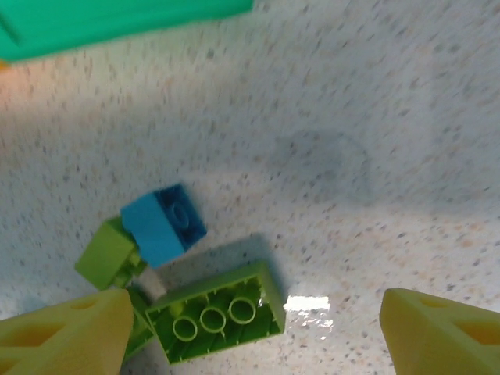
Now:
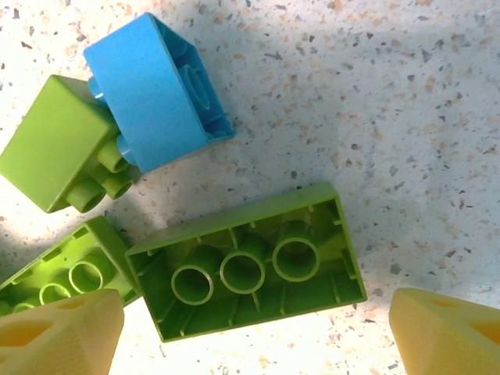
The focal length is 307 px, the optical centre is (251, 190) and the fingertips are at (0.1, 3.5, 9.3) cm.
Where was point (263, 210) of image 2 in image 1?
[221, 282]
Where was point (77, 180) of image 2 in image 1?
[118, 272]
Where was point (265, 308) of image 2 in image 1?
[228, 340]
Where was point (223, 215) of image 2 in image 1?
[200, 284]
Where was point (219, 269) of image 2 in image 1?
[199, 318]
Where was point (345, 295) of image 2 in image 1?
[272, 330]
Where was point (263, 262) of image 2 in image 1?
[225, 312]
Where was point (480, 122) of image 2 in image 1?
[350, 219]
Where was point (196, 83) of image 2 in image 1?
[179, 212]
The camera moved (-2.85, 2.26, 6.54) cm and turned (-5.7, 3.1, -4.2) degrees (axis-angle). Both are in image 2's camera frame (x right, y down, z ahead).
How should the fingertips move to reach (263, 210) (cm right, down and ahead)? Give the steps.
Same point in image 1: (221, 282)
Lens distortion: small
Corrected for the turn = (221, 282) rotated by (5.7, -3.1, 4.2) degrees = (200, 247)
Parallax in x = 200 - 263 = -63 px
Pixels from centre = 200 - 251 = -51 px
Depth = (focal length · move right - pixels from centre · move ahead) / parallax = (307 · (-2.85) - (-51) · 6.54) / (-63) = (-874.95 - (-333.54)) / (-63) = -541.41 / (-63) = 8.6 cm
Right of the camera = (x - centre x) · depth / focal length = (263 - 251) · 8.6 / 307 = 0.3 cm
Down from the camera = (y - centre y) · depth / focal length = (210 - 190) · 8.6 / 307 = 0.6 cm
Offset = (right, down, depth) - fingertips = (0.3, 0.6, 8.6) - (0.1, 3.5, 9.3) = (0.2, -2.9, -0.7) cm
Is that point where the fingertips would close? no
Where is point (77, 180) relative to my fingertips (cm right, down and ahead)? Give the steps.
Same point in image 1: (118, 272)
Lens distortion: small
Corrected for the turn = (118, 272) rotated by (5.7, -3.1, 4.2) degrees = (96, 231)
Parallax in y = 231 - 180 = 51 px
Pixels from centre = 231 - 190 = 41 px
Depth = (focal length · move down - pixels from centre · move ahead) / parallax = (307 · 2.26 - 41 · 6.54) / 51 = (693.82 - 268.14) / 51 = 425.68 / 51 = 8.3 cm
Right of the camera = (x - centre x) · depth / focal length = (77 - 251) · 8.3 / 307 = -4.7 cm
Down from the camera = (y - centre y) · depth / focal length = (180 - 190) · 8.3 / 307 = -0.3 cm
Offset = (right, down, depth) - fingertips = (-4.7, -0.3, 8.3) - (0.1, 3.5, 9.3) = (-4.8, -3.8, -1.0) cm
Is that point where the fingertips would close? no
